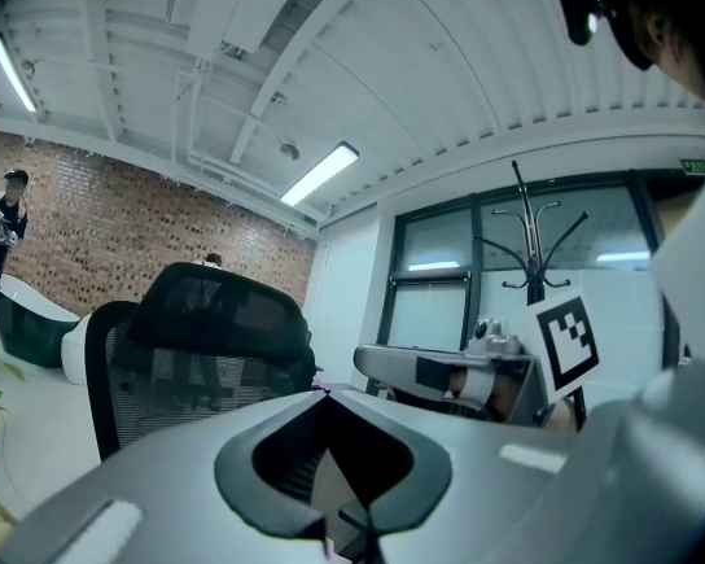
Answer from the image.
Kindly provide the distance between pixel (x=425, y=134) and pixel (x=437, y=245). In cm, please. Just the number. 112.3
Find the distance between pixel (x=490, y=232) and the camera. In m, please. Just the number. 1.710
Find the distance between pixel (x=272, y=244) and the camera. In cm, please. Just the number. 273.6
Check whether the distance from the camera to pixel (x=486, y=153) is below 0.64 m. No
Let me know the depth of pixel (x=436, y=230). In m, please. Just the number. 2.174
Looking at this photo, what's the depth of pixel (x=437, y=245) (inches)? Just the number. 82.4
